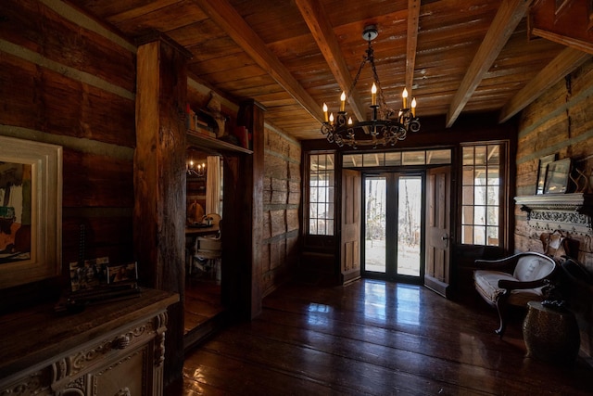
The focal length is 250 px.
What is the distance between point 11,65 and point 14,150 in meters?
0.45

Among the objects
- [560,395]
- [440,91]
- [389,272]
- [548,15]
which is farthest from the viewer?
[389,272]

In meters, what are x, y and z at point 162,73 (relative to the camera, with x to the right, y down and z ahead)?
(-0.98, -0.91, 1.82)

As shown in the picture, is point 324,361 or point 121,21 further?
point 324,361

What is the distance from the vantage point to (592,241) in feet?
6.99

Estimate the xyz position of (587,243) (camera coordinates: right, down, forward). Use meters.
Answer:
(2.58, 0.40, 2.20)

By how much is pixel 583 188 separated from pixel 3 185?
13.7 ft

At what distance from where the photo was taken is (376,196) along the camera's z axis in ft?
15.6

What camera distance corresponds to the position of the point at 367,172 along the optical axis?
4.70m

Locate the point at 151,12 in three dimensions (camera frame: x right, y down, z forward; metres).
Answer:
(-0.94, -1.20, 1.60)

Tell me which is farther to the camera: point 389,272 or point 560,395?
point 389,272

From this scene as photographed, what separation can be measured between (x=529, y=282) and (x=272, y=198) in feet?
10.5

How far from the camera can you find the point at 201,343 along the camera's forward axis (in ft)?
8.26

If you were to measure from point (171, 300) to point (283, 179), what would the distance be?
2.91 m

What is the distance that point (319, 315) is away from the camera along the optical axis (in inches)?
124

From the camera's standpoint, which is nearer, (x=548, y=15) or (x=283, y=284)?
(x=548, y=15)

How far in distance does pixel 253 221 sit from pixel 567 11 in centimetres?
300

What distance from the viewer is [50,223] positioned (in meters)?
1.42

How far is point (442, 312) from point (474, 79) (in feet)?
9.13

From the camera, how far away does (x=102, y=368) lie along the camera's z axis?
47.3 inches

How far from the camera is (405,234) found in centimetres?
457

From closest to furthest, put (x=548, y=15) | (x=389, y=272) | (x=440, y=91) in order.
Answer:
(x=548, y=15), (x=440, y=91), (x=389, y=272)

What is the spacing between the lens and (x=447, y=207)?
3.83 meters
